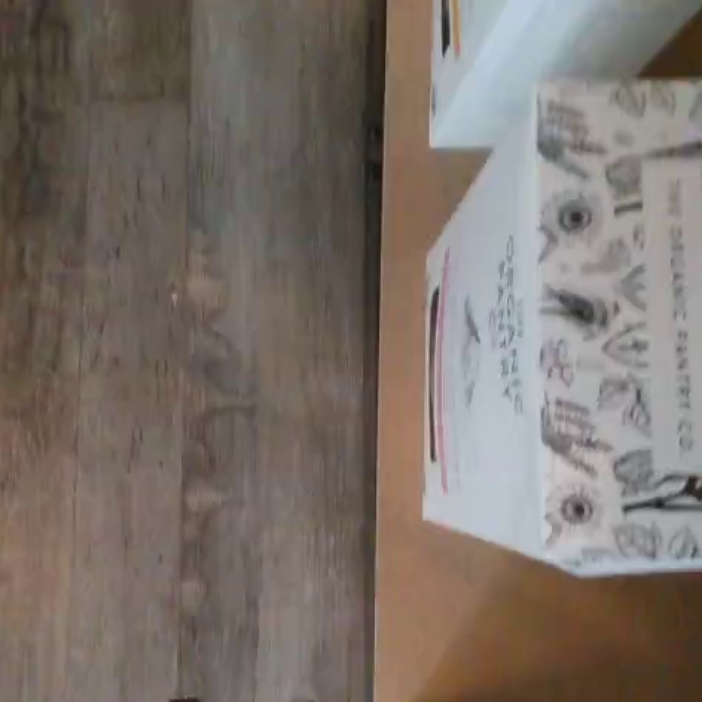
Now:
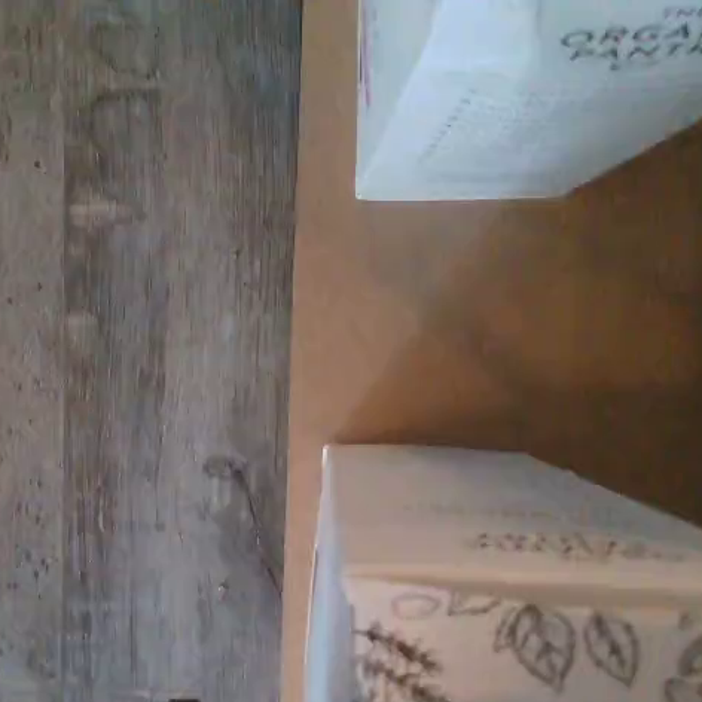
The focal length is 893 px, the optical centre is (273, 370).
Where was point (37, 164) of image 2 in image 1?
[161, 463]
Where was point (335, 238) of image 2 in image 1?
[406, 547]
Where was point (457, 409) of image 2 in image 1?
[503, 681]
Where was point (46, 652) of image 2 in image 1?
out of view
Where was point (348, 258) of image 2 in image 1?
[417, 562]
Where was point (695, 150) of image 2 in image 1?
hidden
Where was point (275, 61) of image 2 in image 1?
[344, 384]
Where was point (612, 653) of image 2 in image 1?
out of view
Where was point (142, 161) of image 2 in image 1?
[242, 459]
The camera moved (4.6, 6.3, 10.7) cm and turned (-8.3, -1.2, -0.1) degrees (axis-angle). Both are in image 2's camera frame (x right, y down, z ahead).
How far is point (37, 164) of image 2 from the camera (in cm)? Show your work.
Same point in image 1: (161, 463)
Lens distortion: small
Corrected for the turn = (161, 463) rotated by (8.3, 1.2, 0.1) degrees = (180, 333)
Disparity in y = 333 - 164 = 169 px
Pixels from centre = 333 - 370 = -37 px
Depth = (focal length × move down - pixels from centre × move ahead) / disparity = (893 × 6.3 - (-37) × 10.7) / 169 = (5625.9 - (-395.9)) / 169 = 6021.8 / 169 = 35.6 cm
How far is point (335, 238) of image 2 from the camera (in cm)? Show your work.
Same point in image 1: (406, 547)
Lens distortion: small
Corrected for the turn = (406, 547) rotated by (8.3, 1.2, 0.1) degrees = (422, 416)
Disparity in y = 416 - 238 = 178 px
Pixels from centre = 416 - 370 = 46 px
Depth = (focal length × move down - pixels from centre × move ahead) / disparity = (893 × 6.3 - 46 × 10.7) / 178 = (5625.9 - 492.2) / 178 = 5133.7 / 178 = 28.8 cm
